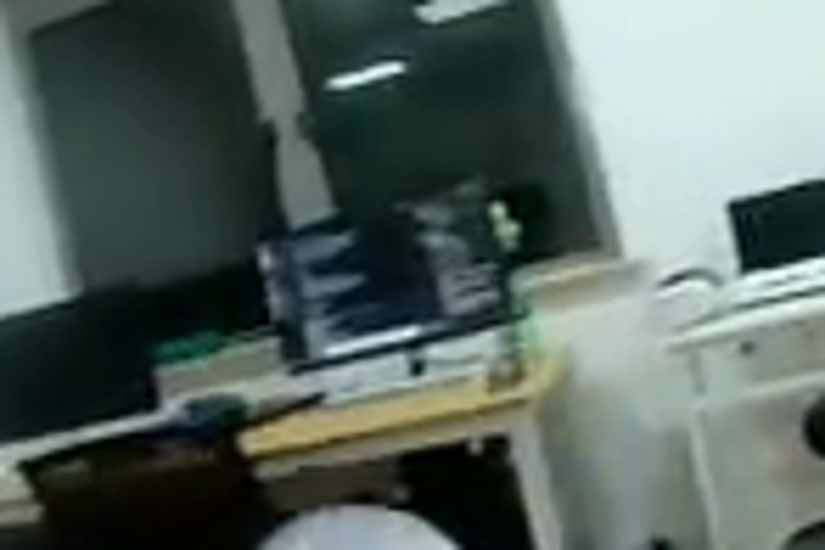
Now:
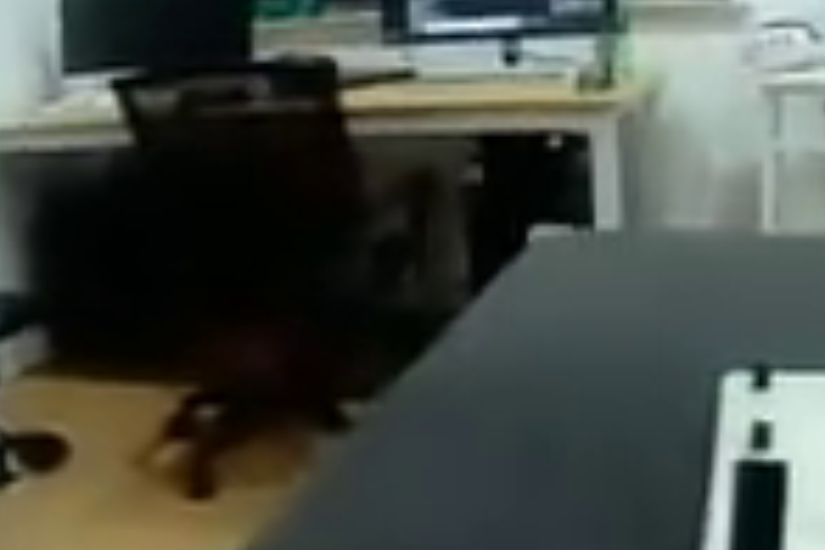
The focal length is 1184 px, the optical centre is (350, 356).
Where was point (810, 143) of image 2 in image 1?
[732, 393]
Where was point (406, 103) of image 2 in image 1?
[319, 436]
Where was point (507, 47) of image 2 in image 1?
[412, 357]
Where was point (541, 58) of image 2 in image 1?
[447, 363]
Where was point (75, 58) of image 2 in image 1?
out of view
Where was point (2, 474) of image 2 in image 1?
out of view
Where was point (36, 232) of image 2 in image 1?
out of view
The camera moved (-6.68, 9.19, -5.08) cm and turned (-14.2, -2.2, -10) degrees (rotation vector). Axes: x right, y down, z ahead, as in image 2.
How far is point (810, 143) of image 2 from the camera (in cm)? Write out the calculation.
Match in image 1: (732, 393)
Lens distortion: too large to triangulate
Estimated depth ~ 249.7 cm
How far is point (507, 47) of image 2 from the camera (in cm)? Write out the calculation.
Match in image 1: (412, 357)
Lens distortion: too large to triangulate
Estimated depth ~ 271.3 cm
